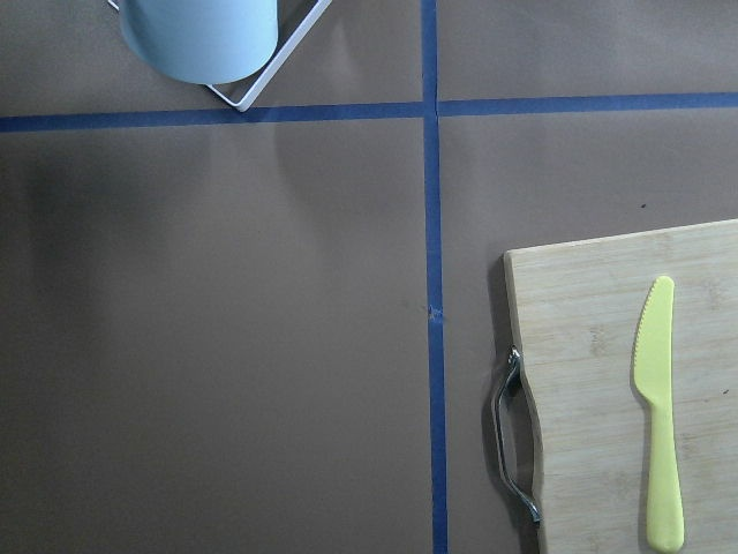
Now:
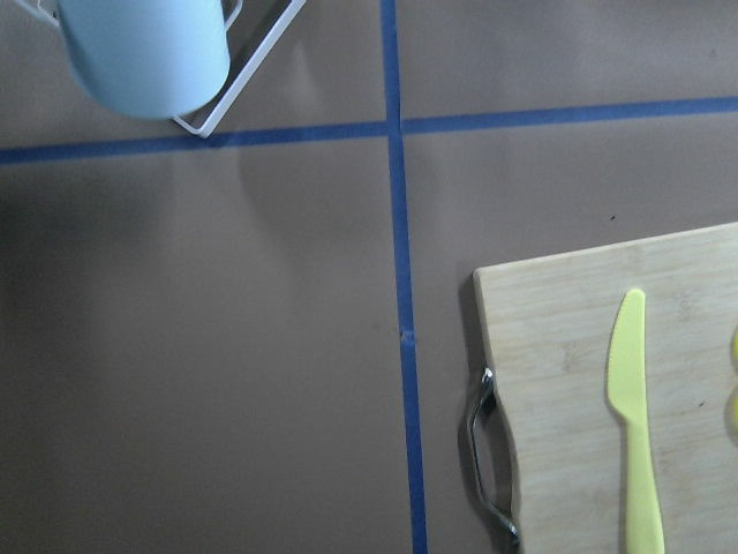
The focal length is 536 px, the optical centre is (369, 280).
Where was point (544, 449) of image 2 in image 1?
[569, 431]
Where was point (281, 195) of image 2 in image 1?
[316, 171]
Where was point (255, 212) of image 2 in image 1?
[290, 188]
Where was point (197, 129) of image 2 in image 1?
[236, 103]
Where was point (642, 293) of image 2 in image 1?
[671, 280]
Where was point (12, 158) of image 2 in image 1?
[50, 125]
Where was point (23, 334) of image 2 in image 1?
[55, 300]
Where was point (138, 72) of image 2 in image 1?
[195, 35]
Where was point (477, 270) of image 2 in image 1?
[508, 252]
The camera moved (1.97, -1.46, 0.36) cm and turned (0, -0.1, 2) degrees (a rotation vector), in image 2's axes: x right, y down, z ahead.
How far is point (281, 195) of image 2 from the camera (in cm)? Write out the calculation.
Match in image 1: (316, 171)
Lens distortion: small
Corrected for the turn = (316, 171) rotated by (0, 0.1, -2) degrees = (313, 173)
Disparity in x = 313 - 281 = 32 px
Pixels from centre = 313 - 369 = -56 px
Depth = (focal length * move right - pixels from centre * move ahead) / disparity = (536 * 1.97 - (-56) * 0.36) / 32 = (1055.92 - (-20.16)) / 32 = 1076.08 / 32 = 33.6 cm
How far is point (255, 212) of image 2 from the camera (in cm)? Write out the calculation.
Match in image 1: (290, 188)
Lens distortion: small
Corrected for the turn = (290, 188) rotated by (0, 0.1, -2) degrees = (288, 191)
Disparity in x = 288 - 255 = 33 px
Pixels from centre = 288 - 369 = -81 px
Depth = (focal length * move right - pixels from centre * move ahead) / disparity = (536 * 1.97 - (-81) * 0.36) / 33 = (1055.92 - (-29.16)) / 33 = 1085.08 / 33 = 32.9 cm
